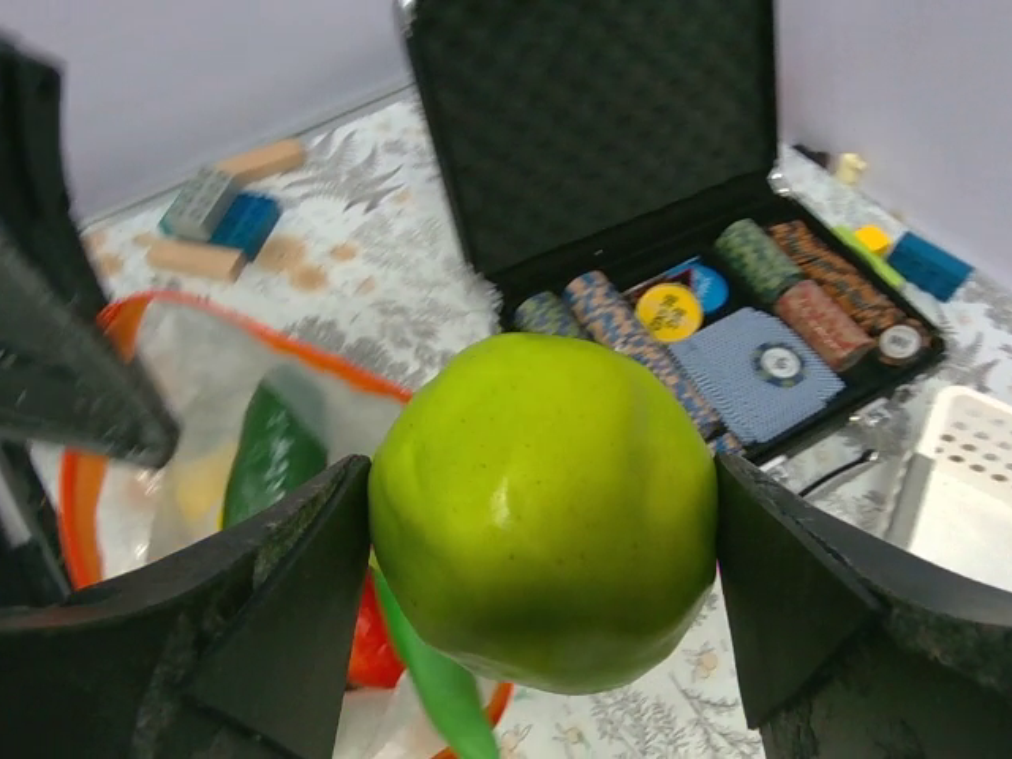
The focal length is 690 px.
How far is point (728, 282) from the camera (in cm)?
56.3
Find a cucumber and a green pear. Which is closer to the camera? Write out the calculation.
Cucumber: pixel (280, 459), depth ~ 21.3 cm
Green pear: pixel (541, 490), depth ~ 10.7 cm
Depths: 10.7 < 21.3
Answer: green pear
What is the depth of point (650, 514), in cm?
11.4
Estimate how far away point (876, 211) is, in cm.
64.5
